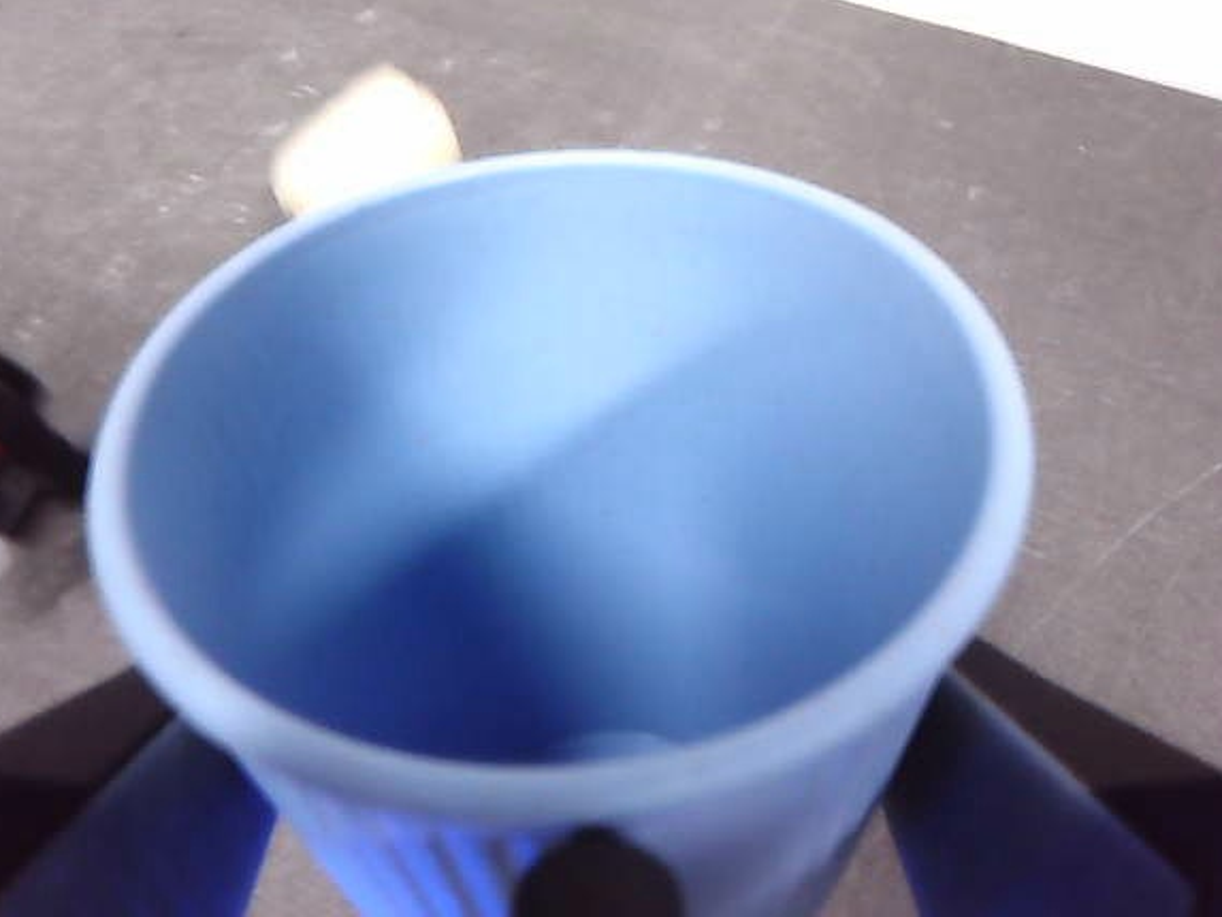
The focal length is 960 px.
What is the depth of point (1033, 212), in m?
0.57
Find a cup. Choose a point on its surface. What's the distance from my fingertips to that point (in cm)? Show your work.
Where the fingertips would meet: at (581, 587), depth ≈ 13.4 cm
Cup: at (557, 506), depth ≈ 13.6 cm
Ahead = object depth - fingertip depth = 13.6 - 13.4 = 0.2 cm
Right of the fingertips ≈ -0.3 cm
Down from the fingertips ≈ -1.1 cm
Straight-line distance = sqrt(ahead^2 + right^2 + down^2) = sqrt(0.2^2 + (-0.3)^2 + (-1.1)^2) = 1.2 cm
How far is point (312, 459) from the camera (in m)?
0.11
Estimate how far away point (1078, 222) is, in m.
0.57
